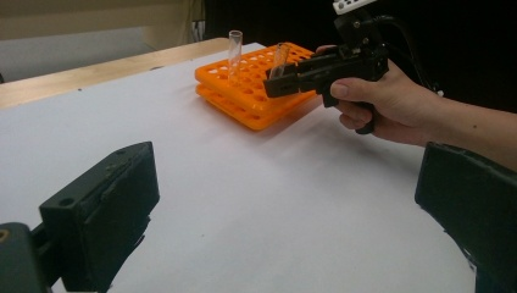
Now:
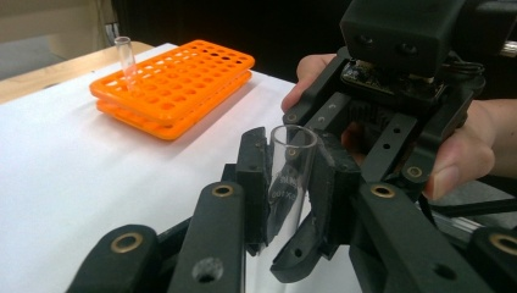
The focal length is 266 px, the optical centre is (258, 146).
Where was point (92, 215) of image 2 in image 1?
[187, 182]
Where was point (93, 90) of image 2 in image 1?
[197, 75]
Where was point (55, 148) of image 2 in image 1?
[160, 120]
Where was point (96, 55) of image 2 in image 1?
[193, 46]
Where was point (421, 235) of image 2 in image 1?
on the gripper
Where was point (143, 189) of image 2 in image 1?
[229, 169]
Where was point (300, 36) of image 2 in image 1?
hidden
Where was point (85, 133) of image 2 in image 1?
[184, 112]
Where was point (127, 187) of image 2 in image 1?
[216, 164]
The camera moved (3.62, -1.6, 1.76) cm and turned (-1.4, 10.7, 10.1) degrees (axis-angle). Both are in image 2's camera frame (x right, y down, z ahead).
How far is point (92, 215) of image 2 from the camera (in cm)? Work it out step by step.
Match in image 1: (187, 182)
Lens distortion: small
Corrected for the turn = (187, 182) rotated by (1.4, -10.7, -10.1) degrees = (139, 195)
Shift in x = 139 - 92 = 47 px
Pixels from centre = 139 - 258 = -119 px
Depth = (focal length * move right - pixels from centre * move ahead) / shift = (266 * 3.62 - (-119) * 1.76) / 47 = (962.92 - (-209.44)) / 47 = 1172.36 / 47 = 24.9 cm
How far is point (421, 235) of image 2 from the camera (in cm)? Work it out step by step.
Match in image 1: it moves with the camera, so can't triangulate
Depth by eye ~ 5.6 cm
